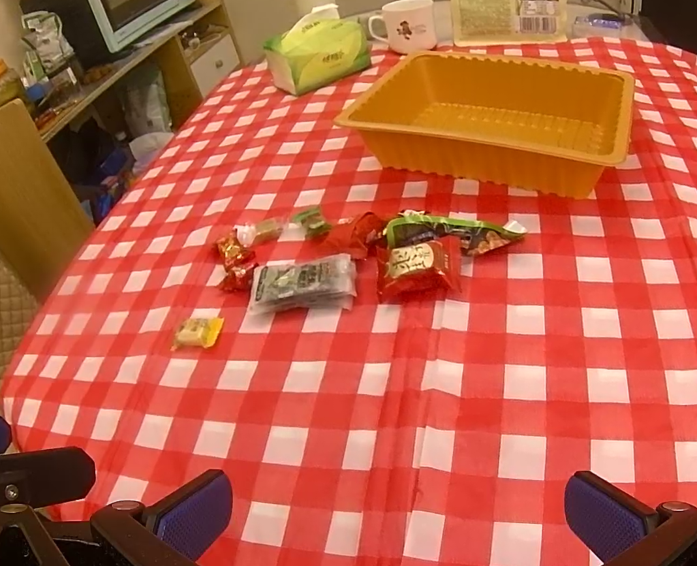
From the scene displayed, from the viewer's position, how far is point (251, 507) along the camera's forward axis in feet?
0.979

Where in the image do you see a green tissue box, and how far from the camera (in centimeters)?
[318,52], 70.7 centimeters

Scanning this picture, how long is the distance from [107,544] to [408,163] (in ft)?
1.551

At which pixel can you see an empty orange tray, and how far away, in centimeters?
(597, 168), 39.0 centimeters

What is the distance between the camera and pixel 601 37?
0.704 metres

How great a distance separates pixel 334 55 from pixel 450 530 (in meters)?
0.674

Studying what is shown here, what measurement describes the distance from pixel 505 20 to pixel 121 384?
29.84 inches

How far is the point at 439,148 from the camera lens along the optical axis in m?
0.463

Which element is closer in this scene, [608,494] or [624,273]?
[608,494]

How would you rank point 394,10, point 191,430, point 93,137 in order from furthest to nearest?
point 93,137, point 394,10, point 191,430

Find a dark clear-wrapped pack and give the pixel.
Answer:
[302,284]

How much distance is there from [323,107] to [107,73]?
0.768 m

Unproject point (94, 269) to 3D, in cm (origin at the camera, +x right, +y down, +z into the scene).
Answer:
(-29.6, -2.4, 54.3)

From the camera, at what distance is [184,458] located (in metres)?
0.336

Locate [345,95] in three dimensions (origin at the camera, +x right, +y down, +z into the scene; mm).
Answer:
(-9, -272, 704)

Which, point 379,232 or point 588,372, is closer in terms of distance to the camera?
point 588,372

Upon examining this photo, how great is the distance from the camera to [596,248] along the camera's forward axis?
0.387 m

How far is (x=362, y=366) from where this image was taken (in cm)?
35.6

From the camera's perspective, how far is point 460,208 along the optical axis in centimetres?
45.5

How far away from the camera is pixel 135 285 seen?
0.499 metres

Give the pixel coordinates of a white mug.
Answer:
(409,22)

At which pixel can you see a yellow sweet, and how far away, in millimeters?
(197, 332), 407 millimeters

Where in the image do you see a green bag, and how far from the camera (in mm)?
[455,231], 396 mm
